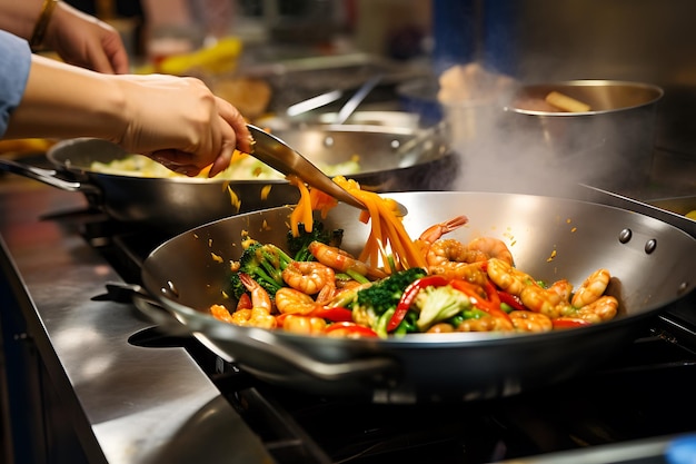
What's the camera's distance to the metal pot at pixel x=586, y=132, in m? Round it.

1.52 m

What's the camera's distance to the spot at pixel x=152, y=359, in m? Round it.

1.30 m

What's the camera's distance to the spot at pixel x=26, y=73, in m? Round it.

1.11 m

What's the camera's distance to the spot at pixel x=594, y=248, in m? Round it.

1.34 m

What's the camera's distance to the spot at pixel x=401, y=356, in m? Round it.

1.04 m

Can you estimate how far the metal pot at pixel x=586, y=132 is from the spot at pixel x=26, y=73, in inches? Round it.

28 in

